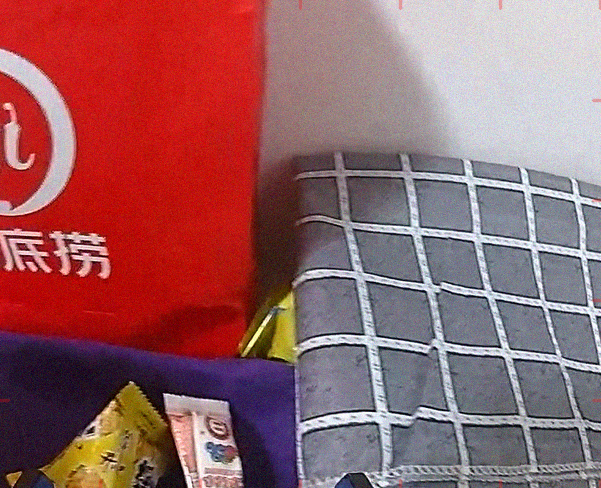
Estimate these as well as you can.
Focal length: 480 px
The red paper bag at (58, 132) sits 17.1 centimetres from the camera.
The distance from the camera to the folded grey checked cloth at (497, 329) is 24.9 centimetres.
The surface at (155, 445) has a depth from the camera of 18.9 centimetres.
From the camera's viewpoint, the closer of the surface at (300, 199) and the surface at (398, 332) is the surface at (398, 332).
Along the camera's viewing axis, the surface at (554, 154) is 30.9 centimetres out.
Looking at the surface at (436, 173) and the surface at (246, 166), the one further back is the surface at (436, 173).
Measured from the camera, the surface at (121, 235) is 20.3 centimetres away.
